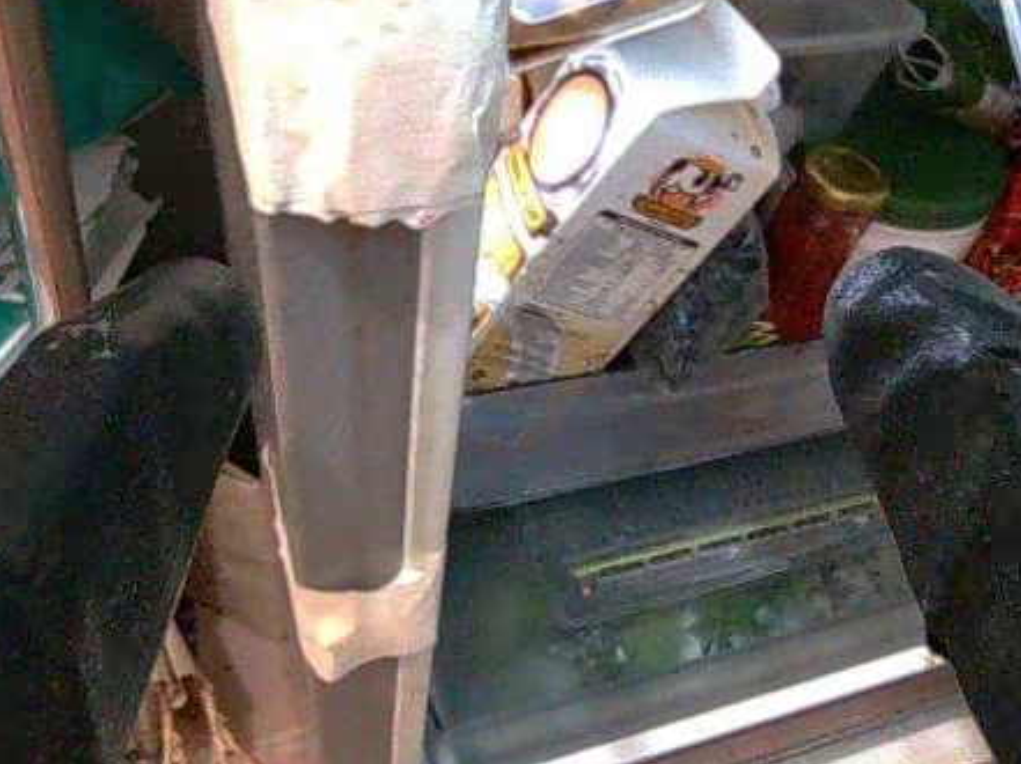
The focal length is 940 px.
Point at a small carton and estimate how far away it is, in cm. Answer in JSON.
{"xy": [640, 156], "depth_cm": 32.4}
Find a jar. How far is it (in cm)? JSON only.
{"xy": [825, 214], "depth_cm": 39.1}
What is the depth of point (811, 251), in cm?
40.4
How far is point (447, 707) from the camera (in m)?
0.41
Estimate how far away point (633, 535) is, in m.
0.47
